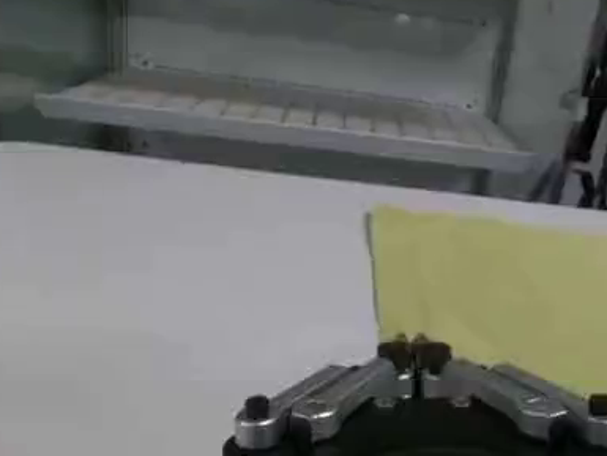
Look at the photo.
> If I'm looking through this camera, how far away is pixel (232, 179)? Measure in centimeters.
That's 50.6 cm.
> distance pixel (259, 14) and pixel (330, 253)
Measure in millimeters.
I'd say 992 mm.
